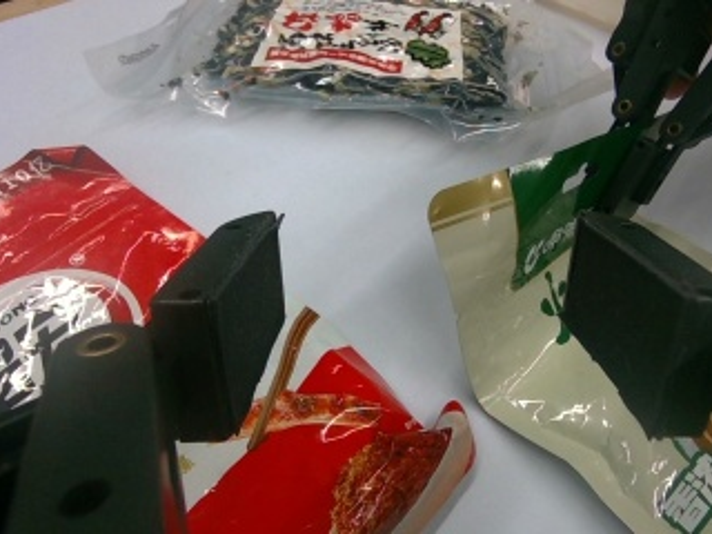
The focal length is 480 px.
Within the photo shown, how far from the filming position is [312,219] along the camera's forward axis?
0.220 m

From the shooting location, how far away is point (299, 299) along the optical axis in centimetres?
19.2

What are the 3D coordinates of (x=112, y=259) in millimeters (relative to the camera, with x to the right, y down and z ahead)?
(-94, -3, 196)

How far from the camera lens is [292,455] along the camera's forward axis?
0.140 metres

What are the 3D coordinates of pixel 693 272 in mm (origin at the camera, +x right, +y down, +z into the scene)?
(55, 1, 75)

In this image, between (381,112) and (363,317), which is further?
(381,112)

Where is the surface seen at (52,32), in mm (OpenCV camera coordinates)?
(-192, -149, 322)

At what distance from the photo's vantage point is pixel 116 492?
0.168ft

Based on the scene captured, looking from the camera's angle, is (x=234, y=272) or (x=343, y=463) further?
(x=343, y=463)

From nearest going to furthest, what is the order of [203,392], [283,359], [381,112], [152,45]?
[203,392], [283,359], [381,112], [152,45]

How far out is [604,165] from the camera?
17.3 centimetres

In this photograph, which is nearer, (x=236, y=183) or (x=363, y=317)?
(x=363, y=317)

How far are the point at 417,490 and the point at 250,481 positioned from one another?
0.152ft

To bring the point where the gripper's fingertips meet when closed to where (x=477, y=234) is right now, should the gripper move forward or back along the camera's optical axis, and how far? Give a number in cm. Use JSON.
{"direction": "forward", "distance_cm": 5.1}

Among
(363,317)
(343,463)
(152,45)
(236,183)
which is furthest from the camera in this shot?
(152,45)

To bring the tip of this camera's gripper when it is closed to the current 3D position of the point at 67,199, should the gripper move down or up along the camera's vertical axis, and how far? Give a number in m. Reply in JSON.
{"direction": "up", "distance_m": 0.023}

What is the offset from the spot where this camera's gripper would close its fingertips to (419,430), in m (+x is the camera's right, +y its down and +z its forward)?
(0.005, 0.053, 0.035)

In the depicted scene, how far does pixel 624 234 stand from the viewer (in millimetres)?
88

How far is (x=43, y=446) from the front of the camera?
58mm

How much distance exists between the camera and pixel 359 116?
0.884 feet

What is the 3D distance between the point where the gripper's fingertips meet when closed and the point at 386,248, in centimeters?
10.2

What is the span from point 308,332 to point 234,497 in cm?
5.7

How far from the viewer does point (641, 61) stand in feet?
0.547

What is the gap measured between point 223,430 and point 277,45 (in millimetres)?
258

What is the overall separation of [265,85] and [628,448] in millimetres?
234

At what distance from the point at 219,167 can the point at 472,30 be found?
19.0 centimetres

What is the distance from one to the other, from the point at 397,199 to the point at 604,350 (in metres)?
0.150
